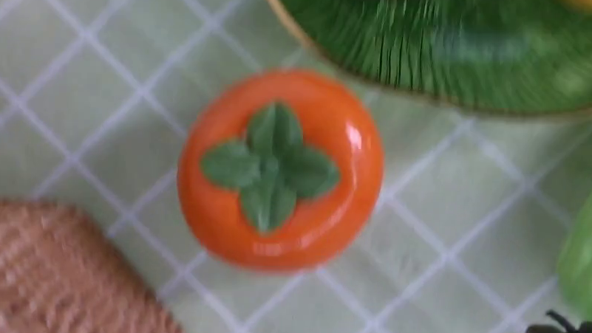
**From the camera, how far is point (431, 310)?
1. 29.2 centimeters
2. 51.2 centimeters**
1

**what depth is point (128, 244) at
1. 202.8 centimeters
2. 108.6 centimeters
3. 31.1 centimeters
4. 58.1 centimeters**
3

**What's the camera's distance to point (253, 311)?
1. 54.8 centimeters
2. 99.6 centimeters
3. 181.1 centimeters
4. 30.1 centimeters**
4

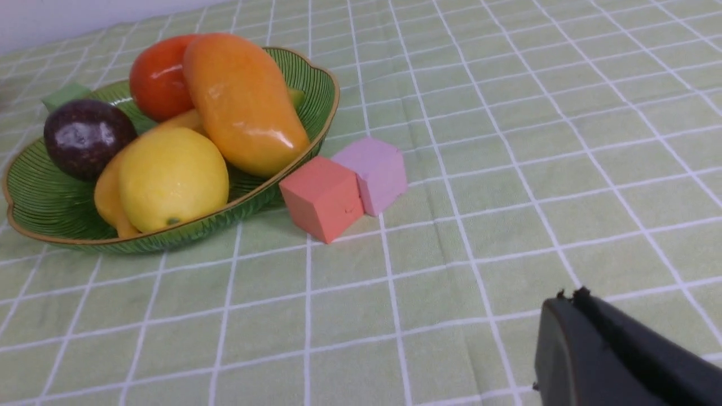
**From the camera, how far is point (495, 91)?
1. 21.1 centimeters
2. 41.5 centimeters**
2

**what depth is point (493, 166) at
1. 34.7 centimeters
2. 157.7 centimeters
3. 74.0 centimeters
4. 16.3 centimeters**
1

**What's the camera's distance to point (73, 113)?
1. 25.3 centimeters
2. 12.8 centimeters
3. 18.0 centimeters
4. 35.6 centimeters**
4

